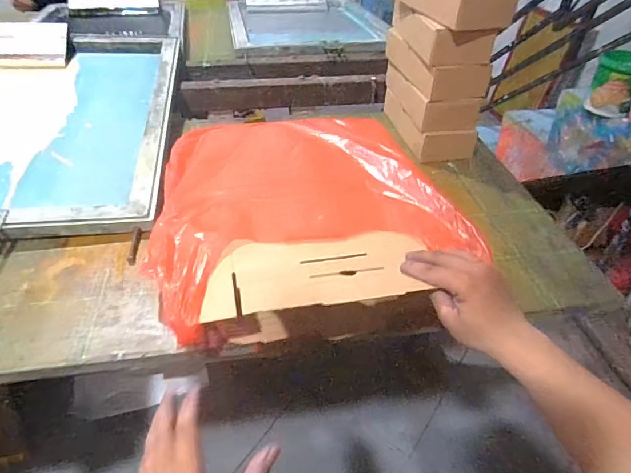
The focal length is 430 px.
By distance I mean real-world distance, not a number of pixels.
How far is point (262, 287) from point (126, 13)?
153.9cm

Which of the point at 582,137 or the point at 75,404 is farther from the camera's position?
the point at 582,137

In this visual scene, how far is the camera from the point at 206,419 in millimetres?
1252

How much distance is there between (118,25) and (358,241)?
147.7 cm

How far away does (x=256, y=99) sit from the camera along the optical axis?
100.1 centimetres

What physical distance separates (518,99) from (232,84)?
1.734m

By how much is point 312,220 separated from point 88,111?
1.955ft

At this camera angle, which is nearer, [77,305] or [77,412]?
[77,305]

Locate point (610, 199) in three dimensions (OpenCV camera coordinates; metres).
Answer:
(1.091, -0.136, 1.600)

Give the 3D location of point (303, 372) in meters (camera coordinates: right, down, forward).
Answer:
(-0.038, 0.426, 1.352)

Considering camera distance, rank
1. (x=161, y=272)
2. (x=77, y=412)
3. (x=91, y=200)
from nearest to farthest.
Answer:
(x=161, y=272) < (x=91, y=200) < (x=77, y=412)

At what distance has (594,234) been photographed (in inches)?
68.37

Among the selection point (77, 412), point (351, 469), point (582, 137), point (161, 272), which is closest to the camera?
point (161, 272)

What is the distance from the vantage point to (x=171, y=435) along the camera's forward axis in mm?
319

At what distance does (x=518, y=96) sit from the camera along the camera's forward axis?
2.163 metres

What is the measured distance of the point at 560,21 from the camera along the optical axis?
167.3 cm

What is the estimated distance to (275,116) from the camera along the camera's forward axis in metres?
1.024

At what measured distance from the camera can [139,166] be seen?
2.414 ft

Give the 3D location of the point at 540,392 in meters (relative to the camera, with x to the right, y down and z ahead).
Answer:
(0.184, 0.127, 0.352)

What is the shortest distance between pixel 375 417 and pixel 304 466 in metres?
0.251

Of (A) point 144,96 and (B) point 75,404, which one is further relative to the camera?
(B) point 75,404

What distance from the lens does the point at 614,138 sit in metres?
1.429

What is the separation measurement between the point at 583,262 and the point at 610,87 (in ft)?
3.687
